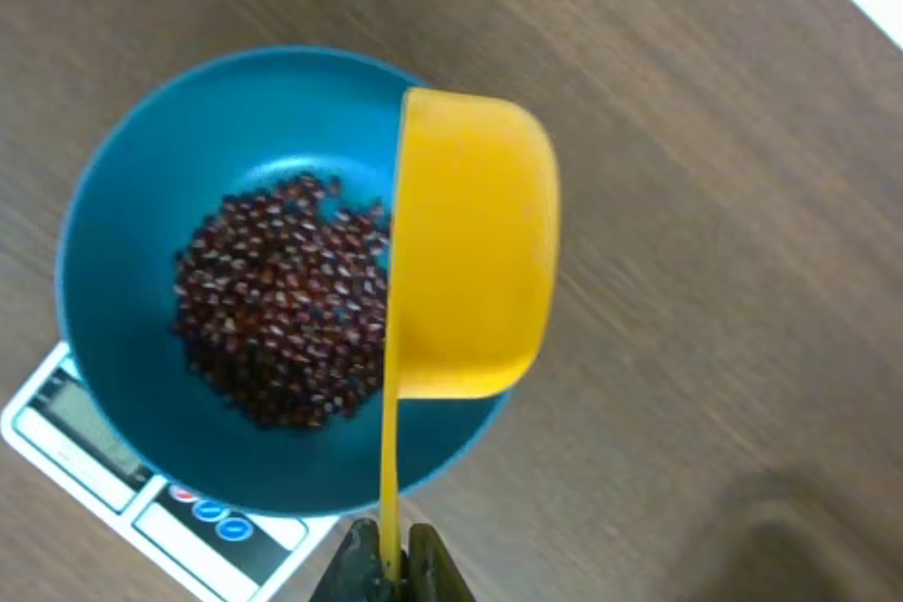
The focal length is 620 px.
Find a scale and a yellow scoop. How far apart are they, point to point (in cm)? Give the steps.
Scale: at (229, 553), depth: about 29.8 cm
Yellow scoop: at (476, 194), depth: about 10.9 cm
Gap across the image: about 16.3 cm
Depth gap = 29.8 - 10.9 = 18.9 cm
Distance = sqrt(gap across the image^2 + depth gap^2) = sqrt(16.3^2 + 18.9^2) = 25.0 cm
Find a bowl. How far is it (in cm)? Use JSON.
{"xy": [280, 112], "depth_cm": 25.6}
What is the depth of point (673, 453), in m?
0.342
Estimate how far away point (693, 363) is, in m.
0.345
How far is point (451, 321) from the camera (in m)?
0.106
